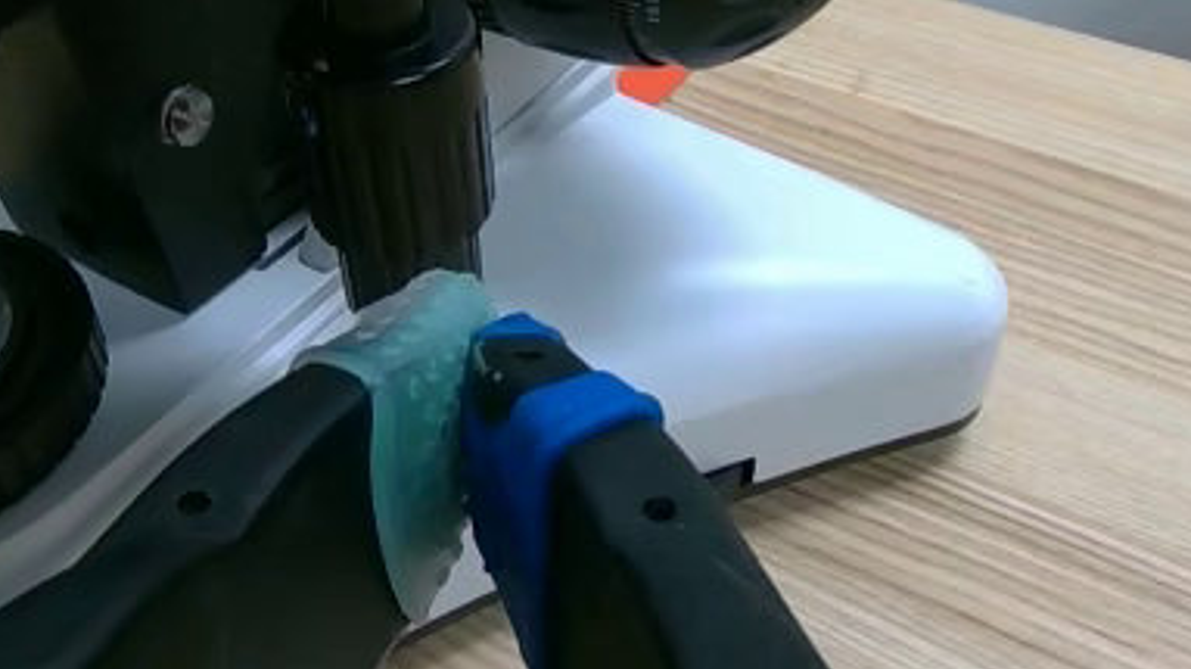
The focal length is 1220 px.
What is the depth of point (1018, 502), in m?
0.266
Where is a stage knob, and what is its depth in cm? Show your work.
Position in the image: (396, 129)
Edge pixels: (309, 86), (480, 73)
Size in pixels = √((480 - 309)² + (86 - 73)²) = 171 px
True size ≈ 2.3 cm
Depth = focal length × true size / size in pixels = 1220 × 2.3 / 171 = 16.4 cm
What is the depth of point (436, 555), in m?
0.124
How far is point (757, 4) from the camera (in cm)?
19.3
